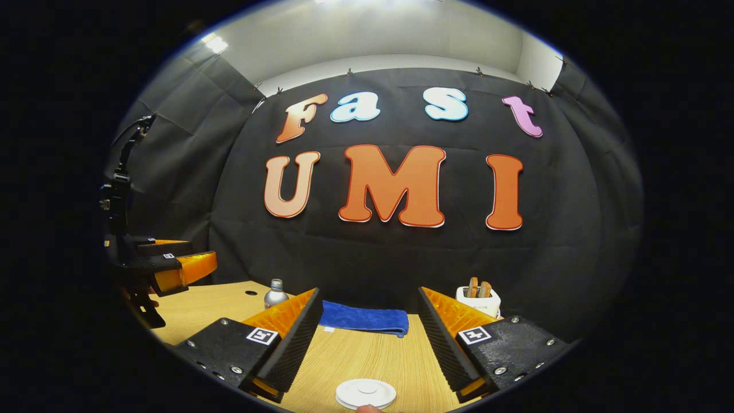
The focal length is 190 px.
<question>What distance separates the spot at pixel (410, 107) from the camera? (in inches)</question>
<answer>26.6in</answer>
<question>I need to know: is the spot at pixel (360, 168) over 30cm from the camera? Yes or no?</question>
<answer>Yes</answer>
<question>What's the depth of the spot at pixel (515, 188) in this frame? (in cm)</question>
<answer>48.6cm</answer>
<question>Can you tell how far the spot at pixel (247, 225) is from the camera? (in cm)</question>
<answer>74.1cm</answer>
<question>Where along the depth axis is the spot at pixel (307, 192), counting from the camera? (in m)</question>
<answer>0.683m</answer>
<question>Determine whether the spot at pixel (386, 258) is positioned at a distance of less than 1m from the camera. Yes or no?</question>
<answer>Yes</answer>
